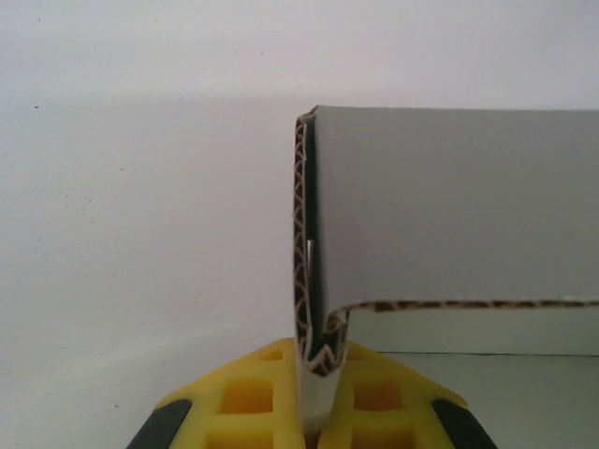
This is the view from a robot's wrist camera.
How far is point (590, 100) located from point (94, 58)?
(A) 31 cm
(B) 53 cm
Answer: B
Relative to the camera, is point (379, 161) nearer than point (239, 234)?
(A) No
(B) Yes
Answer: B
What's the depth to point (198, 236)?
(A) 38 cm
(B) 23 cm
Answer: B
